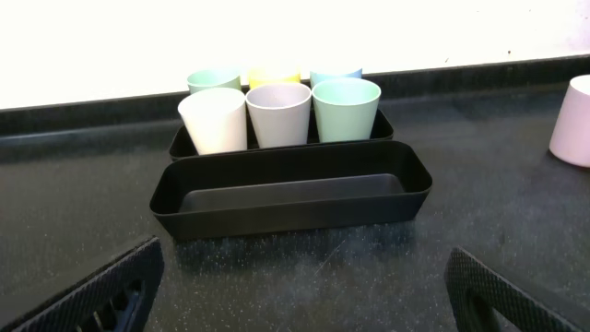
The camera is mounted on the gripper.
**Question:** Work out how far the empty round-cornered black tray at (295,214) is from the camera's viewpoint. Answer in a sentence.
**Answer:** The distance between the lens and the empty round-cornered black tray at (295,214) is 278 millimetres.

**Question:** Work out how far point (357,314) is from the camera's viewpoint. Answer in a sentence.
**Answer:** The distance between the lens and point (357,314) is 222 millimetres.

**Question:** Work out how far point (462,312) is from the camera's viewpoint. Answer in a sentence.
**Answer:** The distance between the lens and point (462,312) is 87 millimetres.

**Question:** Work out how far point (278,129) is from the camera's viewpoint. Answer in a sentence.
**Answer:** The distance between the lens and point (278,129) is 339 millimetres.

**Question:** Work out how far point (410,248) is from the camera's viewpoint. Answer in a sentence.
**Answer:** The distance between the lens and point (410,248) is 268 millimetres.

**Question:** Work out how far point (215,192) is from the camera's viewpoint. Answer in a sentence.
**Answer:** The distance between the lens and point (215,192) is 350 millimetres.

